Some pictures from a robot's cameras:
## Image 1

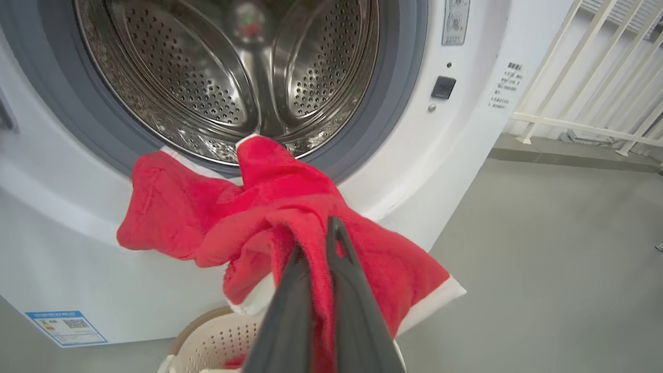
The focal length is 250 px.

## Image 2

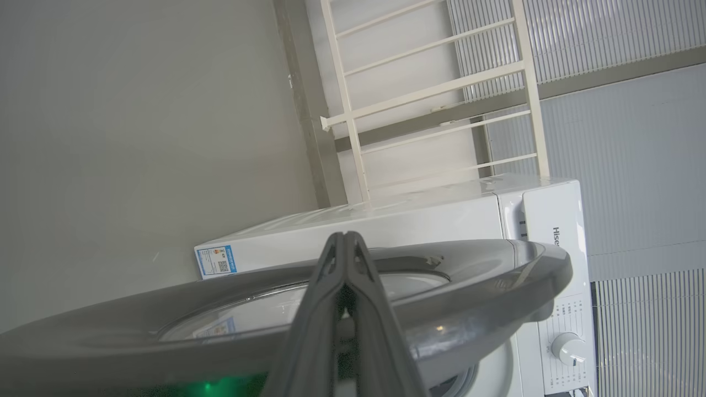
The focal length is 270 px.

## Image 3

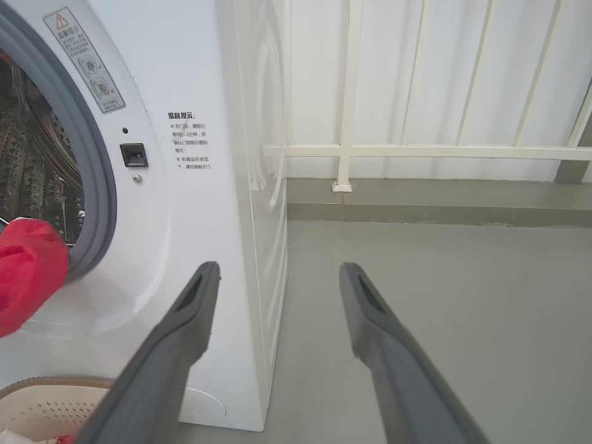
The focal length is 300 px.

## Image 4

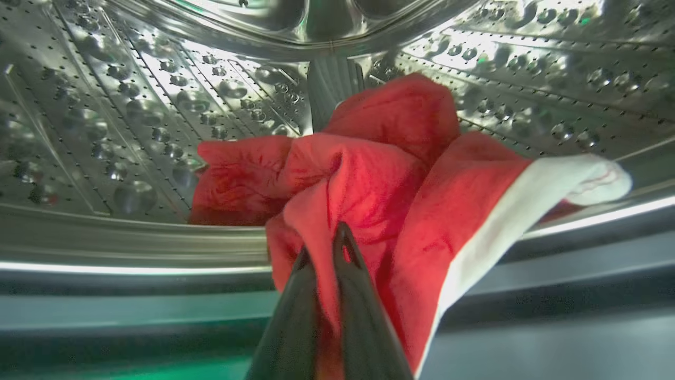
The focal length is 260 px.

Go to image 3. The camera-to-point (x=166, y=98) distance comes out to 23 cm.
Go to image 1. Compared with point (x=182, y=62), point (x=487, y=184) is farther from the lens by 67 cm.
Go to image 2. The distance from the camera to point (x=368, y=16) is 137 cm.
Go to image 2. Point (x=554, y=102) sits 129 cm from the camera.
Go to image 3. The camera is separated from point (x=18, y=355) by 42 cm.
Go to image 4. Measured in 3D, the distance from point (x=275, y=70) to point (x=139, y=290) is 27 cm.
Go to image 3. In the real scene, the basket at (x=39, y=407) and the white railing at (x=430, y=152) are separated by 129 cm, point to point.
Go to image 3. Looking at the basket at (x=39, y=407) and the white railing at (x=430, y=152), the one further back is the white railing.
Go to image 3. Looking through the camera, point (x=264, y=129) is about 40 cm away.
